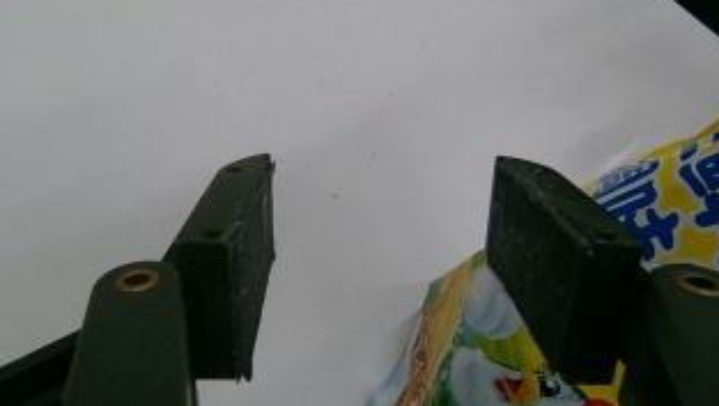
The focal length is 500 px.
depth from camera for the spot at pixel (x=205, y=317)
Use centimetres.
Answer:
7.7cm
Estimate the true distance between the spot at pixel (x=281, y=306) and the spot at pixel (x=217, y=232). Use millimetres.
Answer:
145mm
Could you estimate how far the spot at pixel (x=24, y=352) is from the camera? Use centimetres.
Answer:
17.2cm
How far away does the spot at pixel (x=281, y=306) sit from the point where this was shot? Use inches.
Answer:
8.5in
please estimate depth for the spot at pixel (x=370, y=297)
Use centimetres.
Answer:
23.5cm
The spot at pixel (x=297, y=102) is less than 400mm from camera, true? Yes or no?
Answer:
Yes
